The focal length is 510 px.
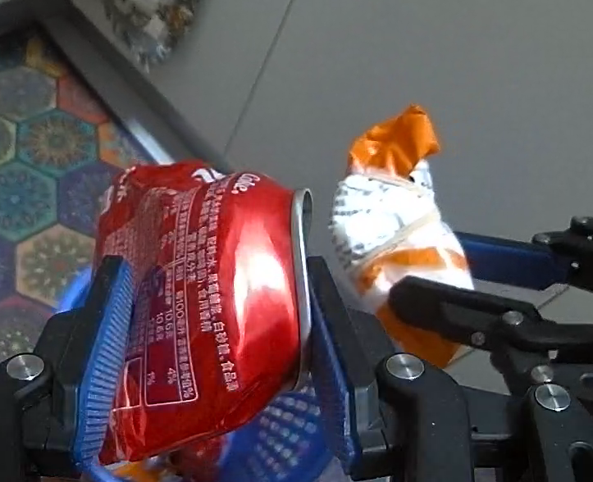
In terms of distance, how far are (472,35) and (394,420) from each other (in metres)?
0.392

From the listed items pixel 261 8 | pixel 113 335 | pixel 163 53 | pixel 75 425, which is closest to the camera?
pixel 75 425

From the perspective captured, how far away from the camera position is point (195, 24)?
588 millimetres

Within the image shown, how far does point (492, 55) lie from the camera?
1.275ft

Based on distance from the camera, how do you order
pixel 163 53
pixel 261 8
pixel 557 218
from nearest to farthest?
1. pixel 557 218
2. pixel 261 8
3. pixel 163 53

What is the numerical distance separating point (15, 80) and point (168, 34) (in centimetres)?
30.2

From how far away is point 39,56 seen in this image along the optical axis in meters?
0.730

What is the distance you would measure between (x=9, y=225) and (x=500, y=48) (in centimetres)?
58.7

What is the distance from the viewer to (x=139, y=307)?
112 millimetres

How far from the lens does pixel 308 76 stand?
520 millimetres

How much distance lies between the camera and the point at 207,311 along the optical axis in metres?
0.103

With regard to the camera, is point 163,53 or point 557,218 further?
point 163,53

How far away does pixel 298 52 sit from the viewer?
1.685 ft

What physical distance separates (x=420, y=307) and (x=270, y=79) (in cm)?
45.1

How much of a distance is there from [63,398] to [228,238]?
4.9 cm

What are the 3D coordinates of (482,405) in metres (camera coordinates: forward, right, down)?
(0.082, 0.033, 0.029)

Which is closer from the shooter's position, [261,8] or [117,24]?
[261,8]

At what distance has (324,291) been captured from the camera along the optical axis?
0.111 m

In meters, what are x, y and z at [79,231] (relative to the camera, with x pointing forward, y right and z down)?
(0.615, -0.274, -0.006)

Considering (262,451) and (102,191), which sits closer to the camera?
(262,451)

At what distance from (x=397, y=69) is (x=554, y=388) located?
0.418 meters

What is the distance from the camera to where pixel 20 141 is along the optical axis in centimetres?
64.3

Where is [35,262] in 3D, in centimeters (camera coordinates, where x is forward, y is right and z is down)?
(57.2, -31.5, 3.6)
